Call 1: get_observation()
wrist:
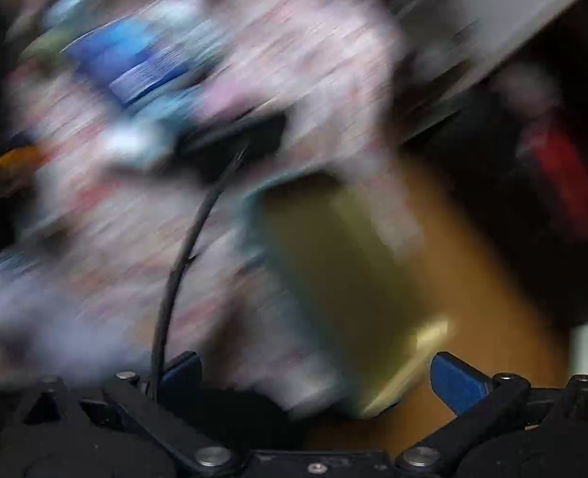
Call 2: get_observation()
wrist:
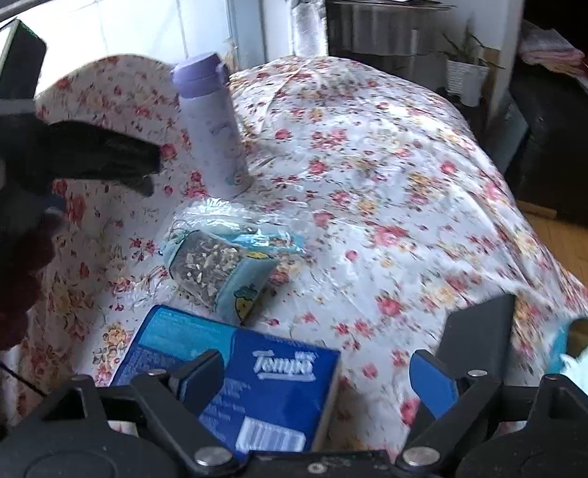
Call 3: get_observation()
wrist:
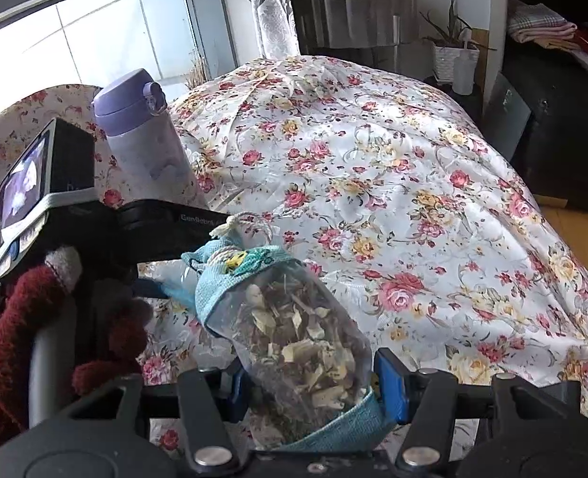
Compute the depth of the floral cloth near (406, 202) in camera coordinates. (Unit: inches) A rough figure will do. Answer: 14
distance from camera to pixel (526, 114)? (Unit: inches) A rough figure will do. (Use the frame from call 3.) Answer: 28
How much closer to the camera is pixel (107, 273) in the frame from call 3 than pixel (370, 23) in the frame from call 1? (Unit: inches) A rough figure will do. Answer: 26
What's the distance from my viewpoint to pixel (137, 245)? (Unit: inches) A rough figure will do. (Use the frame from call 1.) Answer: 14
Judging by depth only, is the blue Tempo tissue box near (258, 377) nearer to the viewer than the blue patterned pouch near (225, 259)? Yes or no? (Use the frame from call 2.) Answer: yes
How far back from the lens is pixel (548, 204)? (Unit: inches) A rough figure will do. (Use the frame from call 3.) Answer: 33
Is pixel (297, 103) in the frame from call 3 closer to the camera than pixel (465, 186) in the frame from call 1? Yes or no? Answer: yes
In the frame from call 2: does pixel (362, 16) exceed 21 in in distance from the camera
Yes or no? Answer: yes
